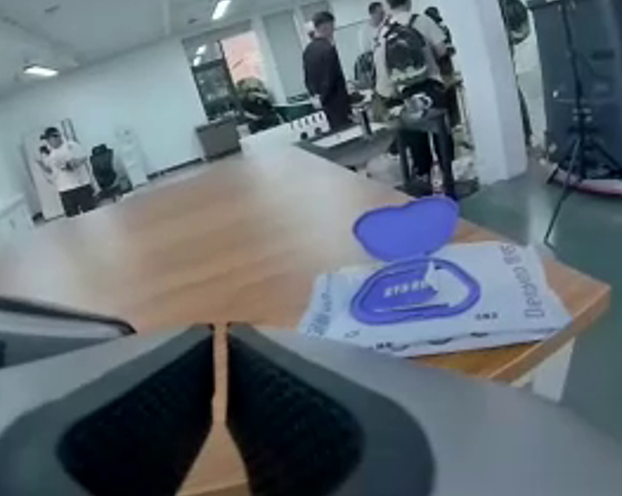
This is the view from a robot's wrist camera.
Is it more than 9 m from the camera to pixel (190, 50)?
Nope
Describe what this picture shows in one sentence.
A gripper's dark-padded fingers point toward a pack of wipes with an open purple lid on a wooden table, with several people standing in the room behind it.
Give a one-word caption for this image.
Wipes
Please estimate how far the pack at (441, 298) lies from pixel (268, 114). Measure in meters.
Roughly 4.93 m.
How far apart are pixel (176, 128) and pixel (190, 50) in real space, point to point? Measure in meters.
I'd say 1.17 m.
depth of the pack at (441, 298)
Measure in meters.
Estimated at 0.32 m.
